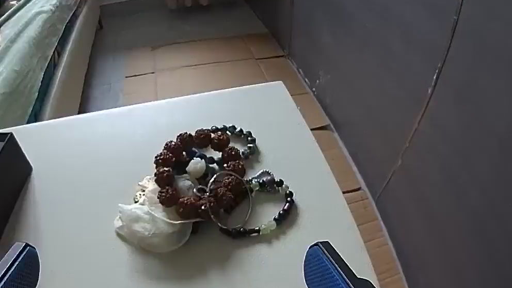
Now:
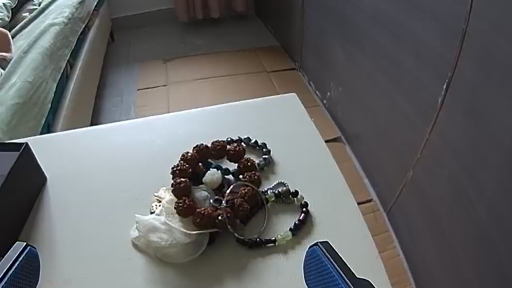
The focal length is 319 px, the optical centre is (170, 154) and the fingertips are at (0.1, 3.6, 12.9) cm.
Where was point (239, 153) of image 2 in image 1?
[223, 142]
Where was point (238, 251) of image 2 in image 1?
[222, 240]
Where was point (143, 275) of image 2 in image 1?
[127, 266]
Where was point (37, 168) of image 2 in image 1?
[23, 158]
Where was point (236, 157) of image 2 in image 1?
[220, 145]
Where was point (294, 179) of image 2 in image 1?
[279, 168]
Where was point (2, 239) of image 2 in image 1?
out of view
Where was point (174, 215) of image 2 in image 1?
[157, 205]
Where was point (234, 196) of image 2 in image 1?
[217, 186]
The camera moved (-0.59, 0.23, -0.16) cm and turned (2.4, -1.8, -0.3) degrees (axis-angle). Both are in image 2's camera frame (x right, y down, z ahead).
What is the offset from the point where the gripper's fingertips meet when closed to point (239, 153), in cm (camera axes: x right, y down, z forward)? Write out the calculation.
Match in image 1: (223, 142)
Lens distortion: small
Corrected for the turn = (223, 142) rotated by (-2.4, 1.8, 0.3) degrees = (233, 156)
Parallax in x = 233 - 239 = -6 px, too small to triangulate
Depth ≈ 30.6 cm
Right of the camera = (x - centre x) · depth / focal length = (239 - 170) · 30.6 / 319 = 6.6 cm
Down from the camera = (y - centre y) · depth / focal length = (153 - 154) · 30.6 / 319 = -0.1 cm
From the fingertips = (right, down, depth) - fingertips = (6.6, -0.1, 30.6) - (0.1, 3.6, 12.9) = (6.5, -3.7, 17.7) cm
Is that point where the fingertips would close? no
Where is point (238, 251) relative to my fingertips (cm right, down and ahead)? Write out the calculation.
Match in image 1: (222, 240)
Lens distortion: small
Corrected for the turn = (222, 240) rotated by (-2.4, 1.8, 0.3) degrees = (233, 255)
Parallax in x = 233 - 238 = -5 px, too small to triangulate
Depth ≈ 26.2 cm
Right of the camera ≈ 5.9 cm
Down from the camera ≈ 8.3 cm
From the fingertips = (right, down, depth) - fingertips = (5.9, 8.3, 26.2) - (0.1, 3.6, 12.9) = (5.8, 4.7, 13.3) cm
Is that point where the fingertips would close? no
